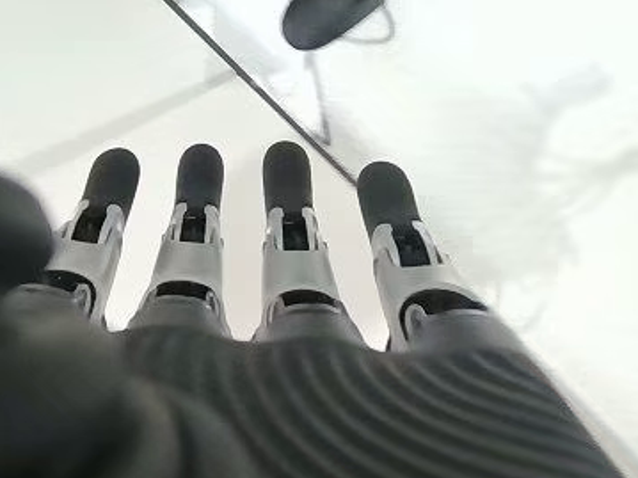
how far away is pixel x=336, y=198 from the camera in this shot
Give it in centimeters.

49.8

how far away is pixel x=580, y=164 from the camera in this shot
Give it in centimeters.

56.7

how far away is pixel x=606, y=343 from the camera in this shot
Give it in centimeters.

63.7

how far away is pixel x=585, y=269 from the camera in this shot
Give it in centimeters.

60.9

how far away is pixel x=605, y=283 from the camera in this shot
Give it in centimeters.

61.2

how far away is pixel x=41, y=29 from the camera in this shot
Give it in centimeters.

29.6

